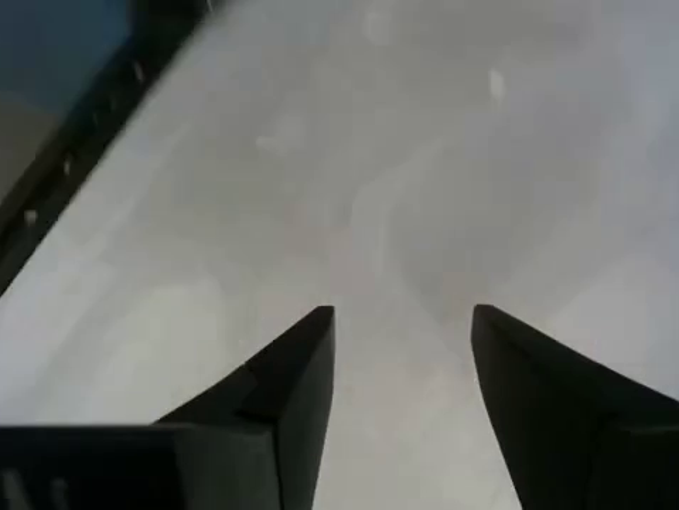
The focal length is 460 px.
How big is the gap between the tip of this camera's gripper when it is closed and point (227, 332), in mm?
130

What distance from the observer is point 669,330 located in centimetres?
26.9

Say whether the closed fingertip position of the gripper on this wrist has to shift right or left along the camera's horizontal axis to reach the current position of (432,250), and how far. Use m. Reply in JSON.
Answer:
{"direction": "right", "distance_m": 0.028}

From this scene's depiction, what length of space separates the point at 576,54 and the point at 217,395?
24.9 cm

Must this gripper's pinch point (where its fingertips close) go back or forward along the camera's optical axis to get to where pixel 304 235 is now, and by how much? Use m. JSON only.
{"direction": "forward", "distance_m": 0.108}

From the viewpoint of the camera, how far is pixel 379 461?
243mm

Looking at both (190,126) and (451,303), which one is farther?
(451,303)

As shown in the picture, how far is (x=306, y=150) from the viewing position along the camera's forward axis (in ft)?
0.69

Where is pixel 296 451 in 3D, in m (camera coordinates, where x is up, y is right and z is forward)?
(-0.029, -0.006, 0.068)

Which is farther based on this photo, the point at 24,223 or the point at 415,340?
the point at 415,340

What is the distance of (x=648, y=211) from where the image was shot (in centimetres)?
25.3

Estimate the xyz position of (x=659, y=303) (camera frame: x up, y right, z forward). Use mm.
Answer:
(-30, 195, 264)

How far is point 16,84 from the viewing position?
0.18 meters

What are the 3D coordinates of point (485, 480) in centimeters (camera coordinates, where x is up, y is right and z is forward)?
(-13.1, 8.5, 25.9)

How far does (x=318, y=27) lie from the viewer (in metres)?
0.20

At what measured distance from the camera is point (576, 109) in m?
0.23

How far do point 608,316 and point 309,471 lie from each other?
242mm

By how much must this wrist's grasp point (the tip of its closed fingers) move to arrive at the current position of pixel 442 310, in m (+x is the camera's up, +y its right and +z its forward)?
(-0.010, 0.035, 0.128)

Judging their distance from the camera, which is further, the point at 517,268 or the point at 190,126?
the point at 517,268

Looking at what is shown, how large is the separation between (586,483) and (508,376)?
0.084ft

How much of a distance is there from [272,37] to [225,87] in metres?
0.03

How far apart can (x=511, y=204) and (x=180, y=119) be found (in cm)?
16.4

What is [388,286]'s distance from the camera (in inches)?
8.99

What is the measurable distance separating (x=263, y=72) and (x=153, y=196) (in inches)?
2.79

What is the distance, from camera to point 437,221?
22.8 centimetres
